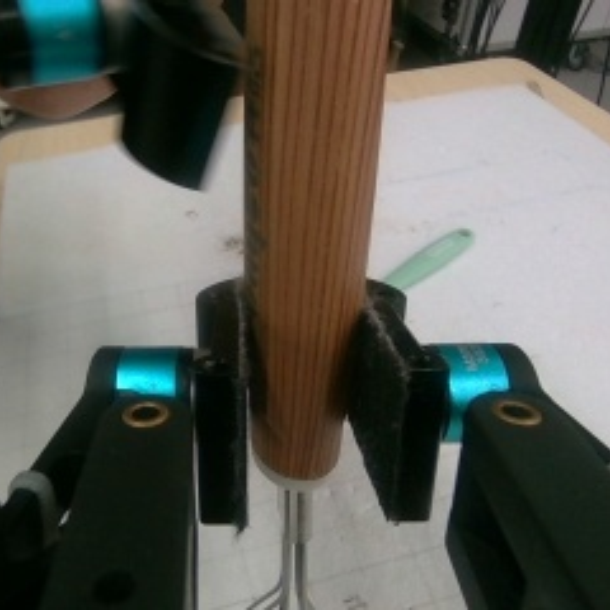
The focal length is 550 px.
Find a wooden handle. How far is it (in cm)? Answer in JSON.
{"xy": [316, 39], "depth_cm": 7.0}
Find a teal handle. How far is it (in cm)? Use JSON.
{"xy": [428, 260], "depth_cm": 36.2}
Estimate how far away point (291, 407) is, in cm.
8.9
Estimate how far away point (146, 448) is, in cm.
6.0
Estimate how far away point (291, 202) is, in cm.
7.6
